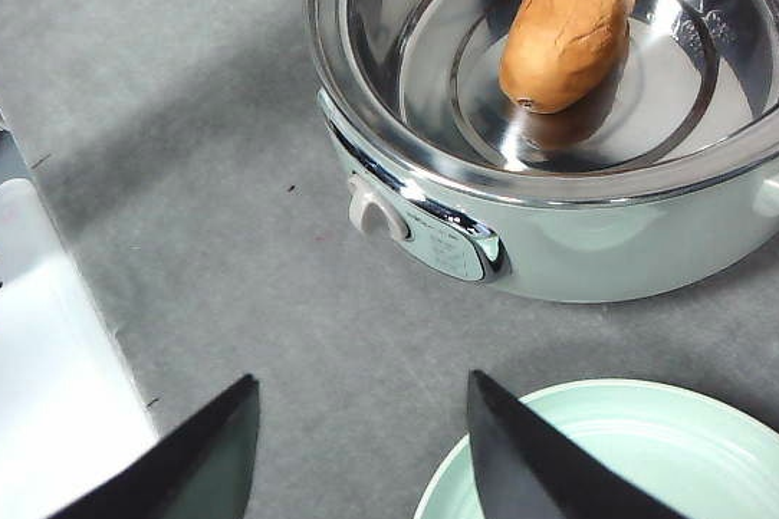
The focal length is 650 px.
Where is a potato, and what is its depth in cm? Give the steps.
Pixel: (569, 29)
Edges: (520, 5), (624, 38)
Span in pixels = sqrt((624 - 520)**2 + (38 - 5)**2) = 109 px
Physical span ~ 5.0 cm
Depth = focal length * physical span / span in pixels = 650 * 5.0 / 109 = 29.8 cm
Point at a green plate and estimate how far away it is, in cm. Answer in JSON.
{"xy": [684, 446], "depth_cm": 30.1}
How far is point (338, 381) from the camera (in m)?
0.368
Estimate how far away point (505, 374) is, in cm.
34.4
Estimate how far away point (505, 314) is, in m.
0.355
